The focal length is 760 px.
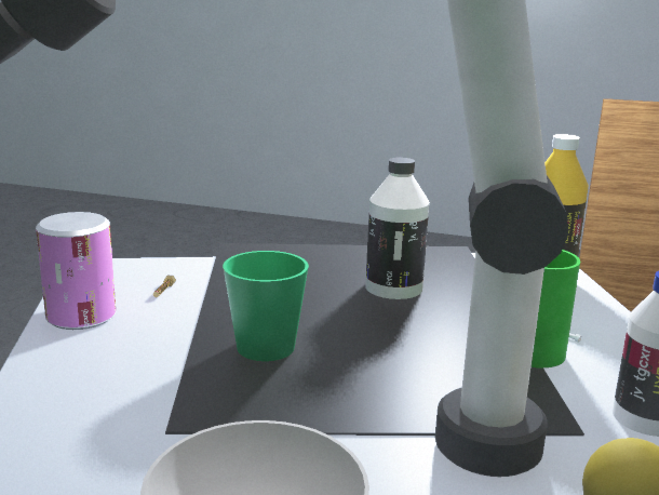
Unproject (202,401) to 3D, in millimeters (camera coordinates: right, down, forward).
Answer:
(-112, 136, 670)

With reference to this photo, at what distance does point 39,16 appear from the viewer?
0.532 meters

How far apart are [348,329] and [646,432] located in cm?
31.0

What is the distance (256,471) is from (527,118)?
31.9 cm

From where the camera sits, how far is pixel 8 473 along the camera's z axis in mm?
570

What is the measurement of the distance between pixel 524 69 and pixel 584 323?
437 millimetres

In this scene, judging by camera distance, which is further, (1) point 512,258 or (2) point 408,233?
(2) point 408,233

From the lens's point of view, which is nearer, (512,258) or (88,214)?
(512,258)

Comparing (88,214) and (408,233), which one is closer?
(88,214)

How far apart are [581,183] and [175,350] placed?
0.509 metres

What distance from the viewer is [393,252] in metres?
0.877

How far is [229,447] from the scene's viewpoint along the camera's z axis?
0.566 meters

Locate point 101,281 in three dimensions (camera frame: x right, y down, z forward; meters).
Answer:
(-0.240, 0.036, 0.795)

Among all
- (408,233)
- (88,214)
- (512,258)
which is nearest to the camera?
(512,258)

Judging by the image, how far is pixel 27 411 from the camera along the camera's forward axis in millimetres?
651

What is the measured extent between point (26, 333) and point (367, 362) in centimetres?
35.7

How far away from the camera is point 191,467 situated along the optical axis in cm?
54.6

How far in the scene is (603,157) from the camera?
1650 mm

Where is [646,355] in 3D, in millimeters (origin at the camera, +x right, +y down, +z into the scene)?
(262, 89, 628)

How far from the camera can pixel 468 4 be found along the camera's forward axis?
488 mm

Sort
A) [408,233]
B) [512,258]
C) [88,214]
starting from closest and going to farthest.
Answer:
1. [512,258]
2. [88,214]
3. [408,233]

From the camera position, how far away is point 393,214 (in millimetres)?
862

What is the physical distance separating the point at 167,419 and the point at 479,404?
0.261 m
